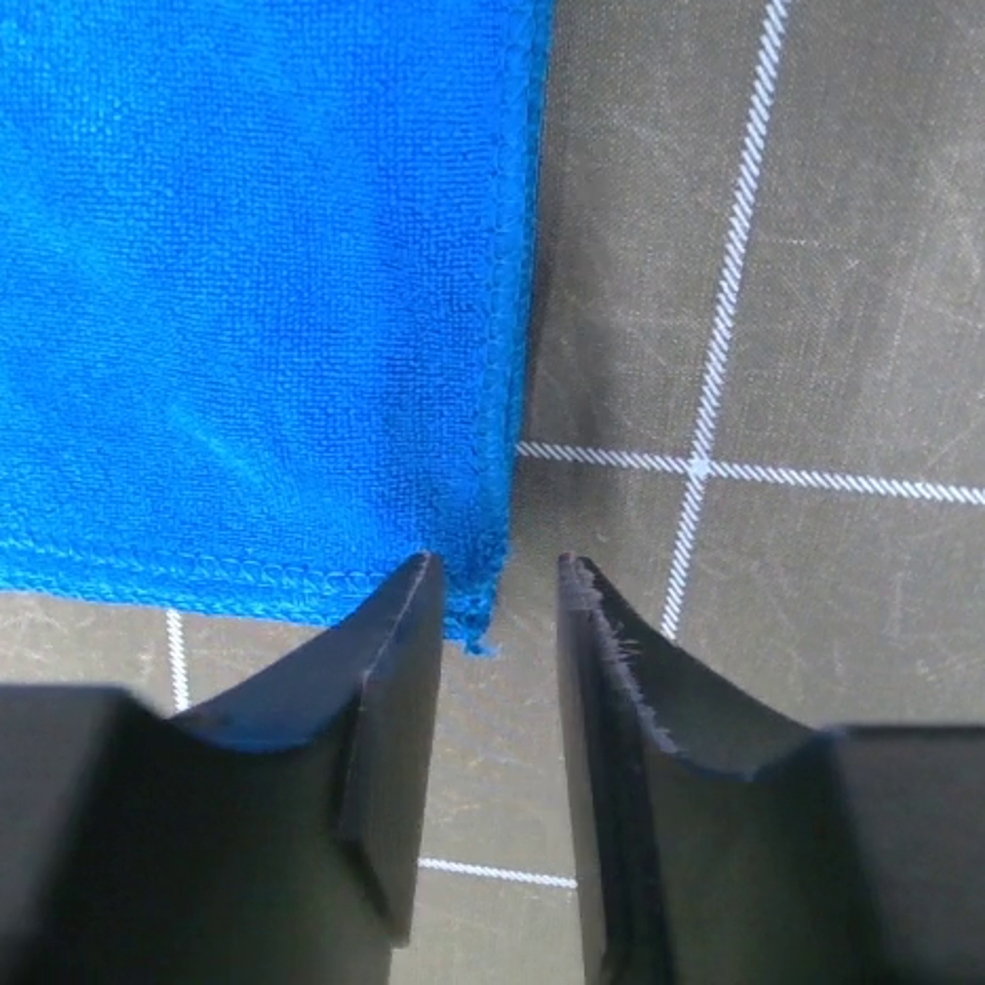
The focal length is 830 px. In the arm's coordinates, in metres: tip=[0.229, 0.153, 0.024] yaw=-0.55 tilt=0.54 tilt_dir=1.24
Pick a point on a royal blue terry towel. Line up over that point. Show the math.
Royal blue terry towel: at (182, 237)
Spot straight below the gripper: (503, 555)
Gap right in the image ≈ -0.054 m
Gap up in the image ≈ 0.058 m
Image right, in the arm's axes = (cos(yaw), sin(yaw)) = (cos(-0.55), sin(-0.55)) = (0.853, -0.523)
Image up, in the arm's axes = (-sin(yaw), cos(yaw)) = (0.523, 0.853)
Move = gap right * image right + gap up * image up = -0.054 * (0.853, -0.523) + 0.058 * (0.523, 0.853) = (-0.016, 0.078) m
New position = tip + move = (0.229, 0.153) + (-0.016, 0.078) = (0.213, 0.231) m
Distance to move = sqrt((-0.016)^2 + 0.078^2) = 0.080 m
Already lined up (within 0.02 m)? 0.080 >= 0.02, so no
